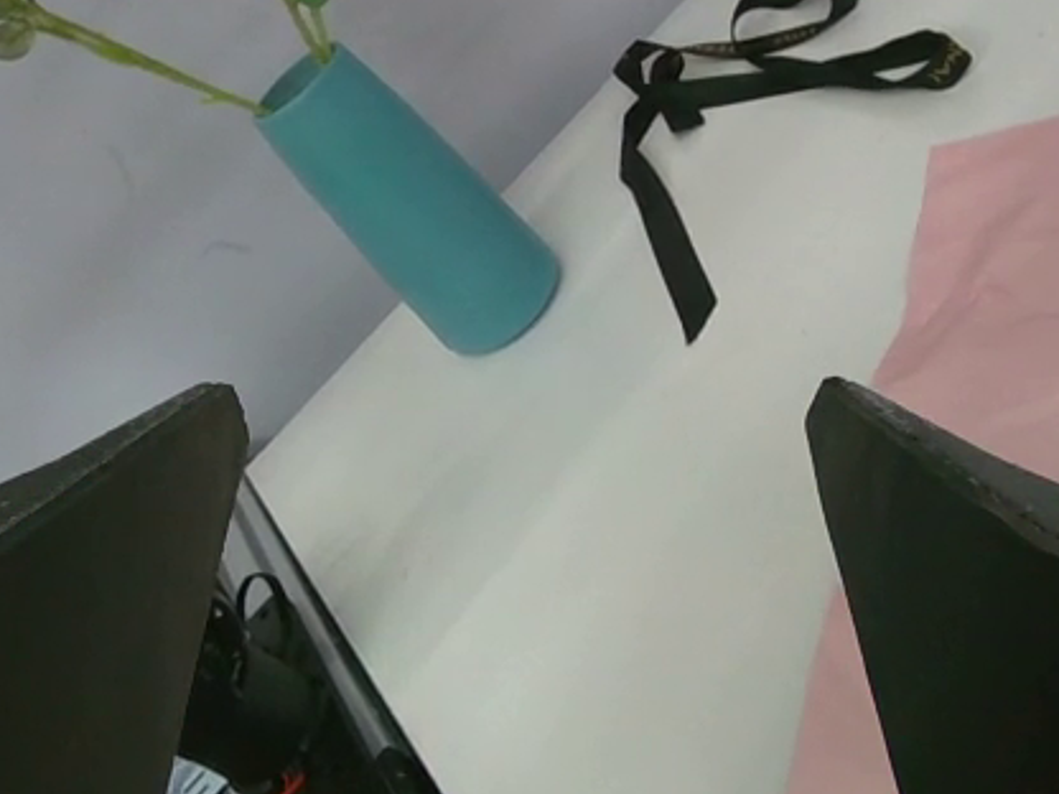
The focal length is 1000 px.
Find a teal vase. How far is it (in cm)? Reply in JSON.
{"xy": [472, 268], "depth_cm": 63.1}
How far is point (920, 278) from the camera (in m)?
0.50
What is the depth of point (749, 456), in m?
0.49
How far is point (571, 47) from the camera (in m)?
0.85
